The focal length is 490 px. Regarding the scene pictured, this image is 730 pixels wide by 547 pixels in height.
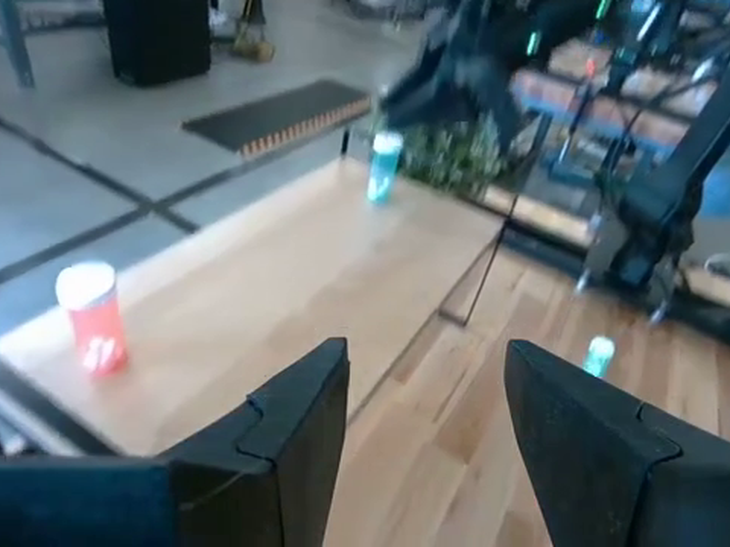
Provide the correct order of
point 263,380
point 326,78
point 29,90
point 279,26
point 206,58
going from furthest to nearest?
point 279,26 > point 326,78 > point 206,58 > point 29,90 > point 263,380

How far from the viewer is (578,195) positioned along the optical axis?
98.60 inches

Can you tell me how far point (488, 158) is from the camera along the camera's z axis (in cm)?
61.0

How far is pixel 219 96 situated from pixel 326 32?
6.673 feet

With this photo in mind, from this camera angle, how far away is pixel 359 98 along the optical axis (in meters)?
3.598

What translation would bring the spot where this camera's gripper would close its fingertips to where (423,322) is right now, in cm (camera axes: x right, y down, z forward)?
(2.7, 1.6, 25.2)

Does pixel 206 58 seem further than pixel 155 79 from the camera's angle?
Yes

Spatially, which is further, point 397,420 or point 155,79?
point 155,79

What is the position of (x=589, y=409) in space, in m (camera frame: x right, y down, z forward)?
(0.033, 0.020, 0.071)

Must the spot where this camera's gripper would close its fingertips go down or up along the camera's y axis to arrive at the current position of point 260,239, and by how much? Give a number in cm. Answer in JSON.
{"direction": "up", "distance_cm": 4.8}

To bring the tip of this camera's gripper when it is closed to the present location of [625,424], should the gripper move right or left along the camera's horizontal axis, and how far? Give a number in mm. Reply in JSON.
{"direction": "right", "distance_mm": 20}

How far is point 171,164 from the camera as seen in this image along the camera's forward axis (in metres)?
2.465

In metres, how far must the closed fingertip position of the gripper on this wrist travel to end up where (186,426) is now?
0.206

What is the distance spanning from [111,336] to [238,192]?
2169mm

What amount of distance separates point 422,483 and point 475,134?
1.315 feet

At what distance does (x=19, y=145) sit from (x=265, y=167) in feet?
3.675

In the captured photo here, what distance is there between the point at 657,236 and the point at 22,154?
2.618 meters

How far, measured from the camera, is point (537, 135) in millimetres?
2532

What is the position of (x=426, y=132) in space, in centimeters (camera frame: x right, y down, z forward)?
(7.5, -17.1, 59.7)

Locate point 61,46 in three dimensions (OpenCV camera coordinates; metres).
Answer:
(-2.059, -1.548, 3.445)

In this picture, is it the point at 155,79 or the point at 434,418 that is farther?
the point at 155,79

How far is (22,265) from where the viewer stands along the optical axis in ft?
5.766

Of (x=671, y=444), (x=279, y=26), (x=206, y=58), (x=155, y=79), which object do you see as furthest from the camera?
(x=279, y=26)

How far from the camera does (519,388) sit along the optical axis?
3.74 inches

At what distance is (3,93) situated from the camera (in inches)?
108.81

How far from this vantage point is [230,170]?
2.501 meters
